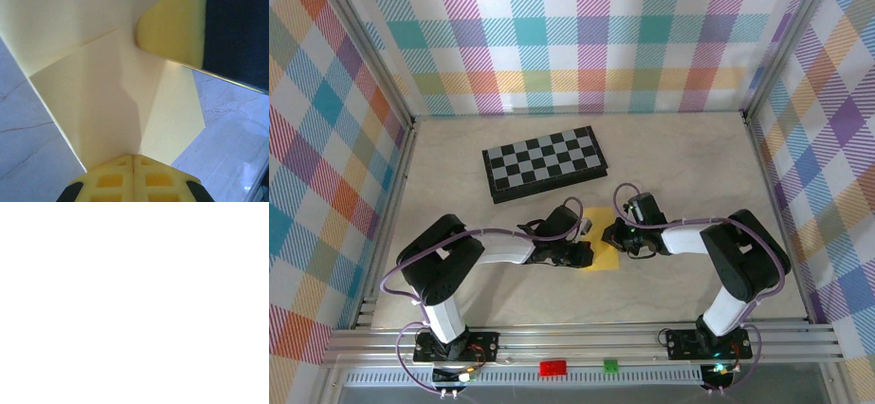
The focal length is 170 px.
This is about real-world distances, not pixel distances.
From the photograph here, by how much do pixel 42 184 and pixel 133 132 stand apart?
0.163ft

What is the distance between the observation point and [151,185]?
0.236 feet

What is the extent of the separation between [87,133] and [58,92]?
23 millimetres

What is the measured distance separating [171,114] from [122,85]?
0.04 metres

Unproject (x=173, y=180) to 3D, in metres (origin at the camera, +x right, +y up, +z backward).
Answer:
(0.016, -0.031, -0.064)

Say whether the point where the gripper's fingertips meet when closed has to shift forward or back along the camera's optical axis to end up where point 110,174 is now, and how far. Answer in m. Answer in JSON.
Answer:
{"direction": "back", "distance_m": 0.022}

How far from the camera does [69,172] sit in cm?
7.5

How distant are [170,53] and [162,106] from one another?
4.4 centimetres

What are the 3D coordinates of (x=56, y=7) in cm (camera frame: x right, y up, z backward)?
(-3.0, 3.8, -6.5)

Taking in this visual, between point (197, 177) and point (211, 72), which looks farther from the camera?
point (197, 177)

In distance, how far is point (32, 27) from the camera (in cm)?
6.1

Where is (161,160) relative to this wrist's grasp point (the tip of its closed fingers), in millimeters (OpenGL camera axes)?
(19, -4, -18)

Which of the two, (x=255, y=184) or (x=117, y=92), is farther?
(x=255, y=184)

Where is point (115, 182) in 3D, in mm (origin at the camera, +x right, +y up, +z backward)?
(-7, -36, -73)

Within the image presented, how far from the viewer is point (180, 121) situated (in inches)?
4.64

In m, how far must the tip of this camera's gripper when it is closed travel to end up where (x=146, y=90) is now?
0.04

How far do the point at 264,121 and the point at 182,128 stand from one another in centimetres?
17.9

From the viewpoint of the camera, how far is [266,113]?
0.22 m

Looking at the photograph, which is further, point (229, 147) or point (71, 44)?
point (229, 147)

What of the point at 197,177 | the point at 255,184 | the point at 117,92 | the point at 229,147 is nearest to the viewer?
the point at 117,92

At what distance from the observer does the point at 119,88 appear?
8.6 cm

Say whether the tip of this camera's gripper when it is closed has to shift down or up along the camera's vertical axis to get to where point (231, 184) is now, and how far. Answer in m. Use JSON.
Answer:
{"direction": "down", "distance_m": 0.056}

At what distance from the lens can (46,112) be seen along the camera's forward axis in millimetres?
67

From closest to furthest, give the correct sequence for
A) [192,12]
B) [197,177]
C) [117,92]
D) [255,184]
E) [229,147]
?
[192,12] → [117,92] → [197,177] → [229,147] → [255,184]

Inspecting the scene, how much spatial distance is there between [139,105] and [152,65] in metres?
0.03

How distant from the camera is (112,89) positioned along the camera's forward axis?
84 mm

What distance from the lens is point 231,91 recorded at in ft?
0.52
